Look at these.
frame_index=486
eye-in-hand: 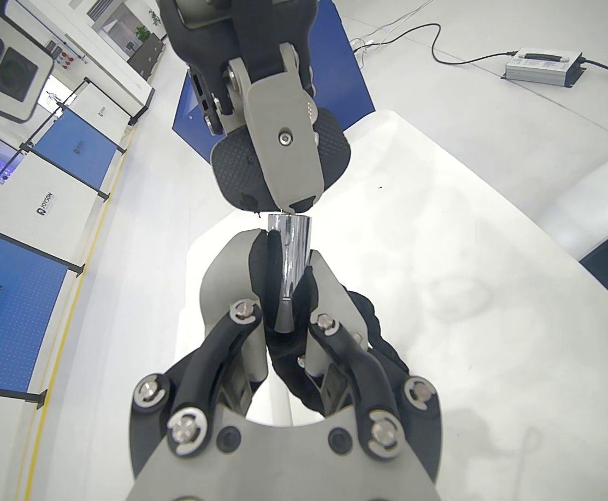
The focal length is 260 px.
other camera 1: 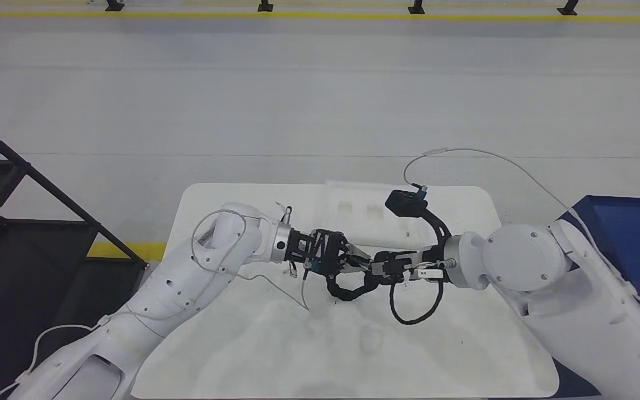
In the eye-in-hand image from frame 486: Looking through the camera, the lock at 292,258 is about 4 inches away.
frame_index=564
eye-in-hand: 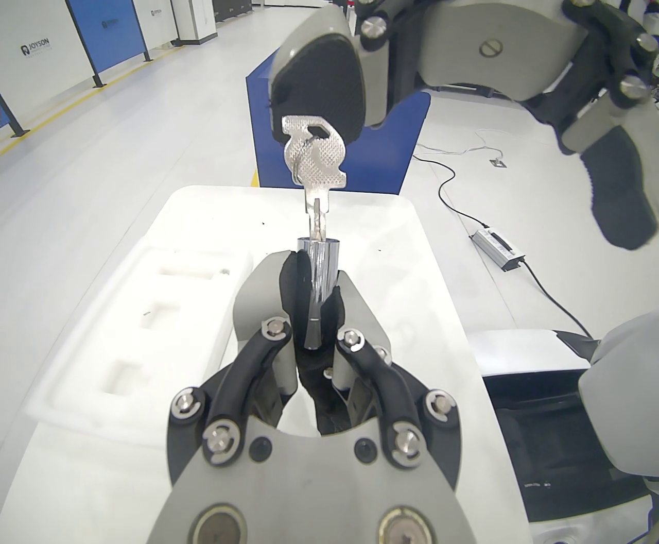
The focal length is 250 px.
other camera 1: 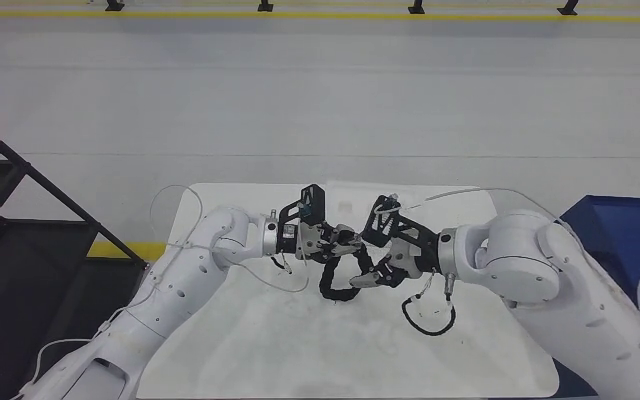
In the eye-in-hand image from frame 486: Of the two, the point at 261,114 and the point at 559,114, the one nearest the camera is the point at 261,114.
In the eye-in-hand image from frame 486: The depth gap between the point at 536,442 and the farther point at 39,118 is 158 inches.
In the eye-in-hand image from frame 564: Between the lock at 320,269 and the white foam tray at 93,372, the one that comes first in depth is the lock.
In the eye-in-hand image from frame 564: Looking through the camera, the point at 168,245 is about 18 inches away.
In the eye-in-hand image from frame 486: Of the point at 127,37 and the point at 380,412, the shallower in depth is the point at 380,412.
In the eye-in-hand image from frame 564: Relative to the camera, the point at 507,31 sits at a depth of 3 inches.
